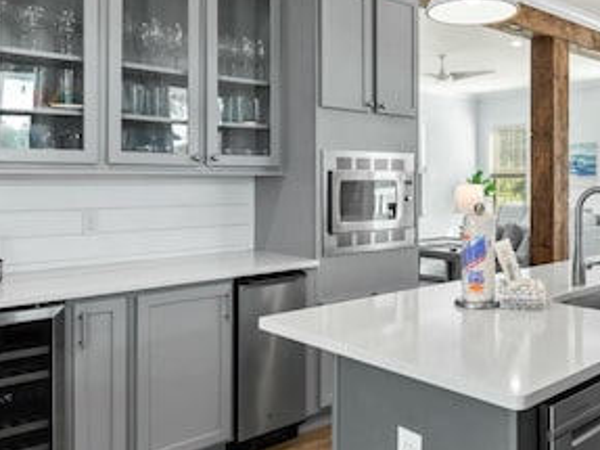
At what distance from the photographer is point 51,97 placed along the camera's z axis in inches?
118

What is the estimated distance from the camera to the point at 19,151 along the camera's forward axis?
2884 mm

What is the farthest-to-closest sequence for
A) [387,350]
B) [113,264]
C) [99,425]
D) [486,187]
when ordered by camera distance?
1. [486,187]
2. [113,264]
3. [99,425]
4. [387,350]

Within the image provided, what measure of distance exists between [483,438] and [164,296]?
1845mm

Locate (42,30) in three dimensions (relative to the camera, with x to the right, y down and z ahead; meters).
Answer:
(-1.07, -0.84, 2.99)

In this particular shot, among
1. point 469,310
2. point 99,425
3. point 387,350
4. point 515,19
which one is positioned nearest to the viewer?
point 387,350

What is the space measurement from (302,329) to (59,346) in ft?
4.16

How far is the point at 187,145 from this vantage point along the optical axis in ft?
10.9

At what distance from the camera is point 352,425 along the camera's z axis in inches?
70.3

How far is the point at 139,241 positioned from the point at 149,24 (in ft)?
3.56

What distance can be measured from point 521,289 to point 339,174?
1.61 meters

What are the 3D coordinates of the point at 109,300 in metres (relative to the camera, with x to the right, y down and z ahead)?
(-0.73, 0.29, 2.84)

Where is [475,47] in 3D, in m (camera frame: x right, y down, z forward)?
(2.02, -2.05, 7.08)

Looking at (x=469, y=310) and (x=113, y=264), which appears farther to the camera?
(x=113, y=264)

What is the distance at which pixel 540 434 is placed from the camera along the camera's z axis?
1353 millimetres

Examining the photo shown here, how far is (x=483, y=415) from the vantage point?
1386 millimetres

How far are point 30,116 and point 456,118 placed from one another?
9.01m

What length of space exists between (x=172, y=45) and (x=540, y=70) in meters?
3.52

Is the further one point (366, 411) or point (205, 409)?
point (205, 409)

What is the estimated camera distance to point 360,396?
68.6 inches

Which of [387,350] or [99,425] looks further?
[99,425]

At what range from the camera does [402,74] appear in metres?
3.71

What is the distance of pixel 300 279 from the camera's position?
334 cm
